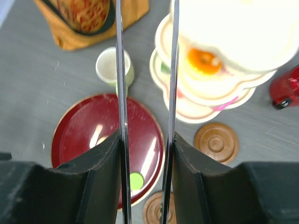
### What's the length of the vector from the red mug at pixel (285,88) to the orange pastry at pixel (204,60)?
0.218 m

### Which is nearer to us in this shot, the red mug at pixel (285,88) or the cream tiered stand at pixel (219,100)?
the cream tiered stand

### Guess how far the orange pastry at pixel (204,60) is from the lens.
0.330 m

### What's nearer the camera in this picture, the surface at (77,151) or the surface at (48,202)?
the surface at (48,202)

